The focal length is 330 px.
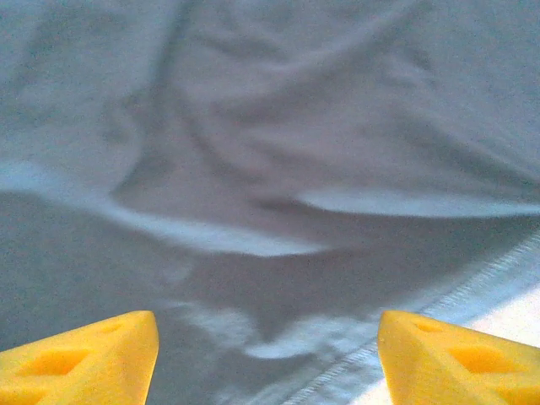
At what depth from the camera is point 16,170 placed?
15.8 centimetres

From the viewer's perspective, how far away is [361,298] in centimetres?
18.6

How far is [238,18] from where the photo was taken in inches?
7.81

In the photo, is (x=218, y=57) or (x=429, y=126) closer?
(x=218, y=57)

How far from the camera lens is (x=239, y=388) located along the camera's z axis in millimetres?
164

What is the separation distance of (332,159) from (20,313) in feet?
0.575

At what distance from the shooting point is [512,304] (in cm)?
20.8

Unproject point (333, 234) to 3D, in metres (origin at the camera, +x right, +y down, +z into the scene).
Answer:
(0.039, 0.017, 0.189)

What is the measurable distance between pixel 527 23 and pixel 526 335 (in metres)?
0.229

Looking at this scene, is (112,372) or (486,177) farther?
(486,177)

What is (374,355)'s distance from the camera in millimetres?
182

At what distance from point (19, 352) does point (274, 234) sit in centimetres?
12.7

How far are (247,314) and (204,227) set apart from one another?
1.98 inches

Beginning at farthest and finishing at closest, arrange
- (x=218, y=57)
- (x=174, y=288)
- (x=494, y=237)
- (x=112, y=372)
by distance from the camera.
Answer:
(x=494, y=237), (x=218, y=57), (x=174, y=288), (x=112, y=372)

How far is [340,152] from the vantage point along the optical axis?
19.8 cm

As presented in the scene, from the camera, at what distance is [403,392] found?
79mm

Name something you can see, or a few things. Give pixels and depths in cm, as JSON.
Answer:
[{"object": "t-shirt", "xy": [270, 169], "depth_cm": 18.7}]

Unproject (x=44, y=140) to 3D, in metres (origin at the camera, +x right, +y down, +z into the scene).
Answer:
(-0.110, -0.031, 0.163)
